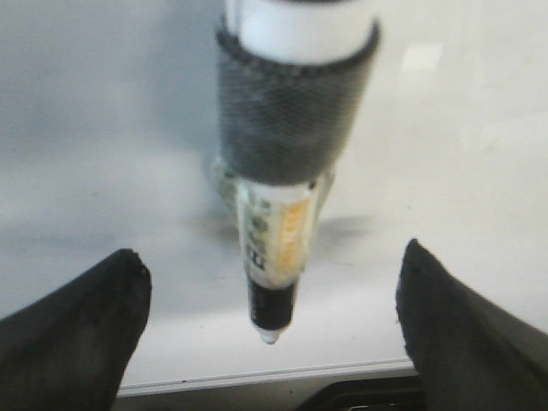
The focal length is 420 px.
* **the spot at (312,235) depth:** 5.7 inches
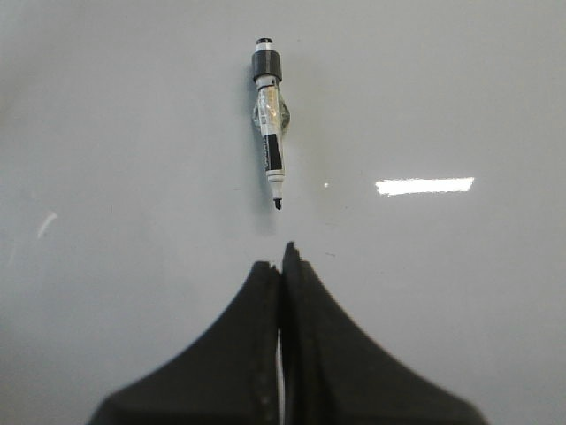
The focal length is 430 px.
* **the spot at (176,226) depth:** 14.2 inches
